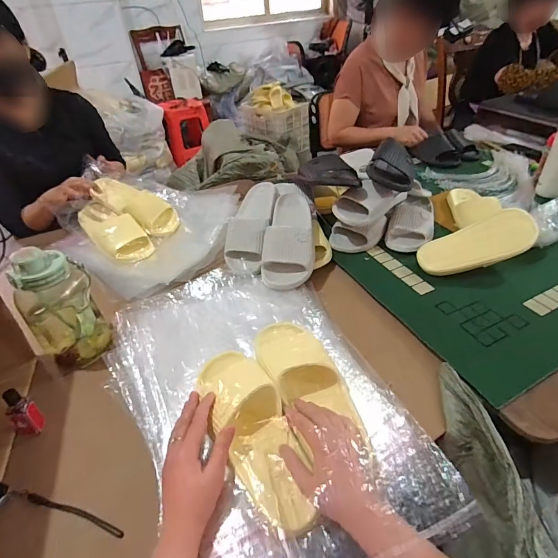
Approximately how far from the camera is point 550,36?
1655mm

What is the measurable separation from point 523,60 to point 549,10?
0.219 metres

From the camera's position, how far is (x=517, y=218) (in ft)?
2.576

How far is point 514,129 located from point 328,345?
133.4cm

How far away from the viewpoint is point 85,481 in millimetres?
525

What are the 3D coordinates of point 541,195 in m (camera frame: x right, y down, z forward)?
(0.750, -0.239, 1.002)

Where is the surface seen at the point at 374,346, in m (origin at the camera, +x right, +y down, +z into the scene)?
(0.182, 0.127, 0.689)

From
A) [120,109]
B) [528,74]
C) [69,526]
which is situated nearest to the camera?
[69,526]

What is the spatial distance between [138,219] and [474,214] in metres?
0.847

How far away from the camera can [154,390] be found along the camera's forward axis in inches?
22.34

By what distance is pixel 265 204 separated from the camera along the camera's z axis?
0.880m

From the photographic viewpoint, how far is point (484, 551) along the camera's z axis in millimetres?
523

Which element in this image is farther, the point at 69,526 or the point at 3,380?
the point at 3,380

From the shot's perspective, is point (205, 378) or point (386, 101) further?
point (386, 101)

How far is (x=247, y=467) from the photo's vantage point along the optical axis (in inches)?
18.31

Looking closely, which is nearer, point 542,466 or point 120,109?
point 542,466

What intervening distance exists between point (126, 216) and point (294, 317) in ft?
1.736

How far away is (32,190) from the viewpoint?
1.044 m

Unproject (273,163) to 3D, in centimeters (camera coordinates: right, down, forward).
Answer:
(-1.7, -38.8, 118.9)

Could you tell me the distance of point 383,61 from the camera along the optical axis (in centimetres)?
126.1

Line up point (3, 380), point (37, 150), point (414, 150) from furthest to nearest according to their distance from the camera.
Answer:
point (414, 150)
point (37, 150)
point (3, 380)

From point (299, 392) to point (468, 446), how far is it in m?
0.259

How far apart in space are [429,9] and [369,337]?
44.70 inches
